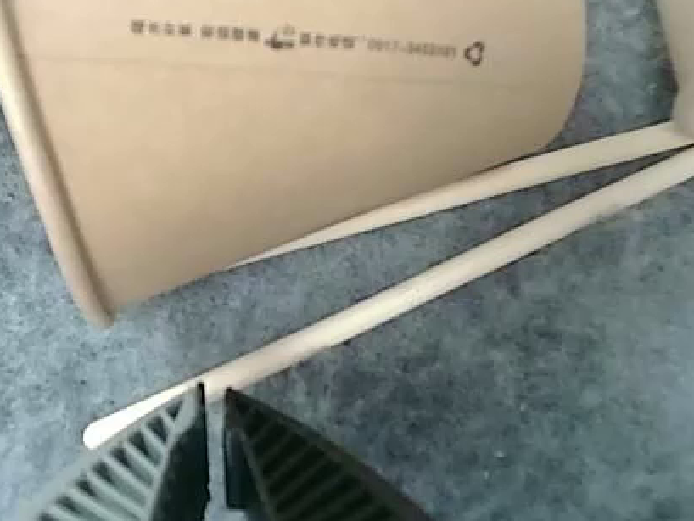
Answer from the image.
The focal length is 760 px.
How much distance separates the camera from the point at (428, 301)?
Roughly 15.7 cm
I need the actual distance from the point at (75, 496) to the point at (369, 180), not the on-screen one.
Roughly 6.6 cm
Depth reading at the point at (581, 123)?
Roughly 16.8 cm
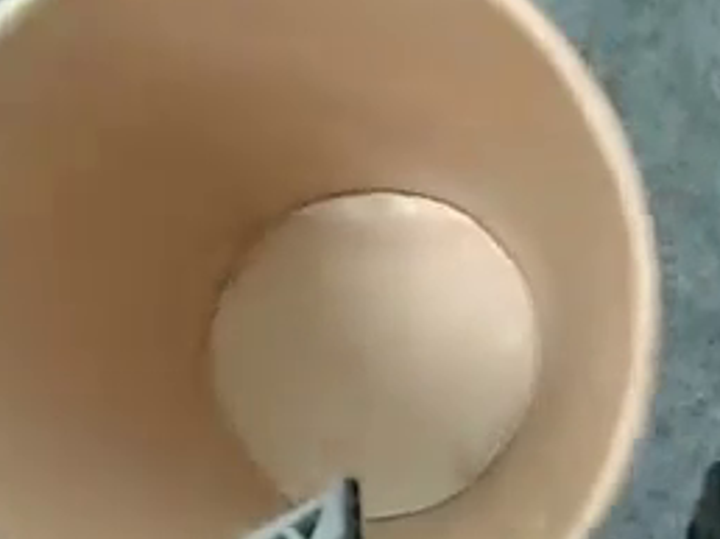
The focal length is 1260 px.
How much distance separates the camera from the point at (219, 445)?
Roughly 19.2 cm
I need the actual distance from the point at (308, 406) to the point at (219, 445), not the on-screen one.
Roughly 1.6 cm
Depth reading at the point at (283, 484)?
Roughly 19.8 cm
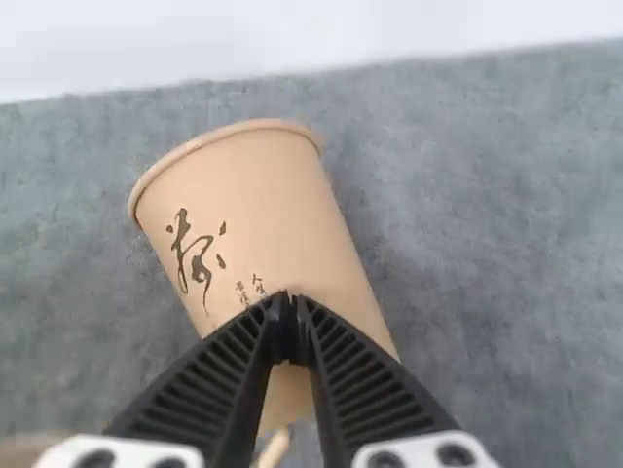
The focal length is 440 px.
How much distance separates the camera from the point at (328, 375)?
Roughly 9.6 cm
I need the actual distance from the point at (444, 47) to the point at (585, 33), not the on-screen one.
Roughly 7.8 cm
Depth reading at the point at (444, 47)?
Roughly 23.9 cm
